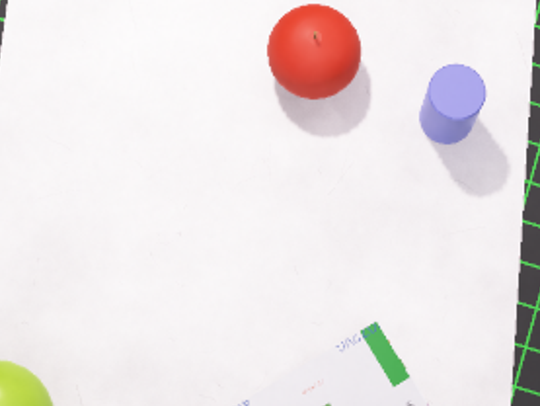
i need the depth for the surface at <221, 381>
Somewhere near 97.0 centimeters.
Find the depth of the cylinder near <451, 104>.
Approximately 94.0 centimeters.
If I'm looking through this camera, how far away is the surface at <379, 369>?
I'd say 96.1 centimeters.
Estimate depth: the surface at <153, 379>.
It's 97.1 centimeters away.
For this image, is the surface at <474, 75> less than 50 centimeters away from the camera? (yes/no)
No.
